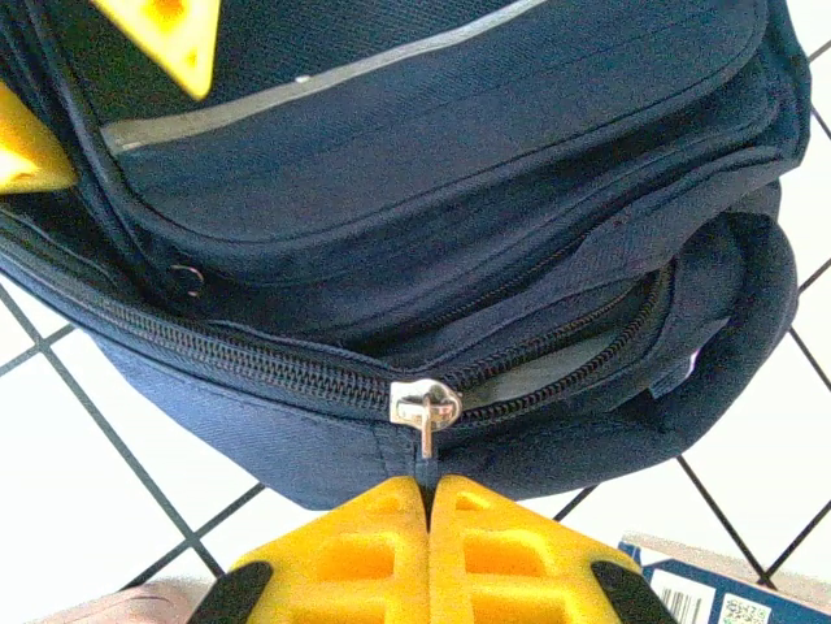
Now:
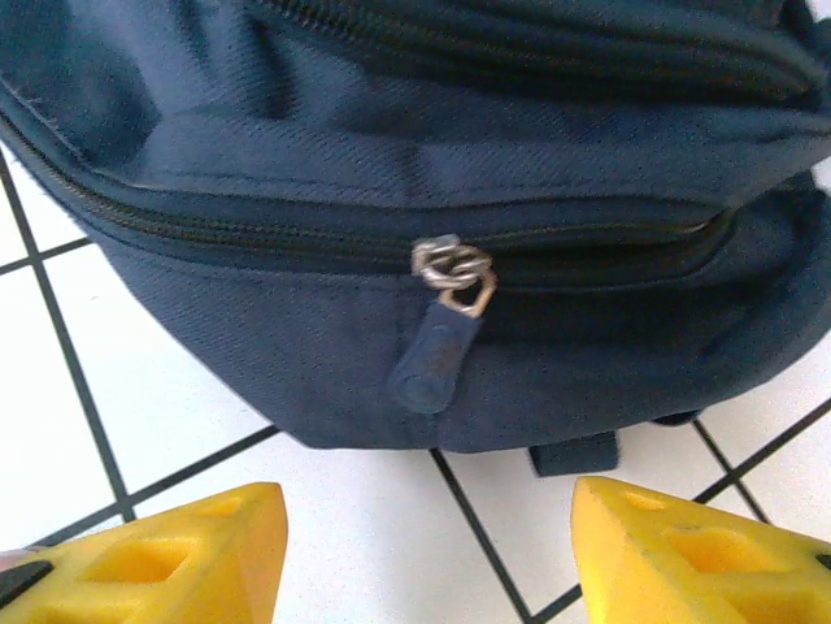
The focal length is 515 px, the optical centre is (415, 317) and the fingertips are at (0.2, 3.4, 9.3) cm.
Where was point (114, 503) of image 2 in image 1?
[184, 540]
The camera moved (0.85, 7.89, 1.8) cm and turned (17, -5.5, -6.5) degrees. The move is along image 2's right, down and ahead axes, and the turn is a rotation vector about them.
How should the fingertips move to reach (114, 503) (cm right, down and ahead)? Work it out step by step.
Same point in image 1: (184, 540)
Lens distortion: small
Corrected for the turn = (184, 540) rotated by (-17, 5.5, 6.5) degrees = (168, 707)
Shift in y = 707 - 503 = 204 px
Pixels from centre = 707 - 317 = 390 px
Depth = (focal length · move down - pixels from centre · move ahead) / shift = (515 · 7.89 - 390 · 1.8) / 204 = (4063.35 - 702) / 204 = 3361.35 / 204 = 16.5 cm
Right of the camera ≈ -9.8 cm
Down from the camera ≈ 6.0 cm
From the fingertips = (right, down, depth) - fingertips = (-9.8, 6.0, 16.5) - (0.2, 3.4, 9.3) = (-10.0, 2.6, 7.2) cm
Is that point where the fingertips would close? no
